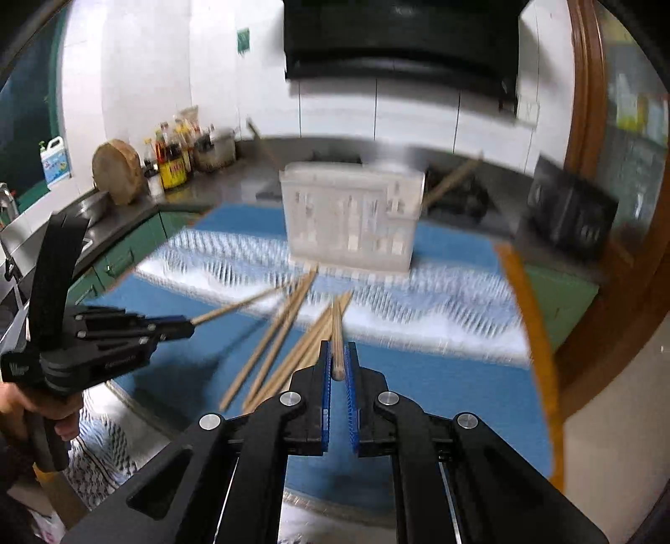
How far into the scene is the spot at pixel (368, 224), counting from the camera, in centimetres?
32.9 centimetres
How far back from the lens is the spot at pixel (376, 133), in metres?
0.909 metres
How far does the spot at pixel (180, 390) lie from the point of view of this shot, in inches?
9.1 inches
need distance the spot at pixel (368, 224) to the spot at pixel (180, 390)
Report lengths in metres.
0.305 metres
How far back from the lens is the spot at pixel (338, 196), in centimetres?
31.2 centimetres
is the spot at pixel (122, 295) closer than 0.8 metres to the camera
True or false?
true
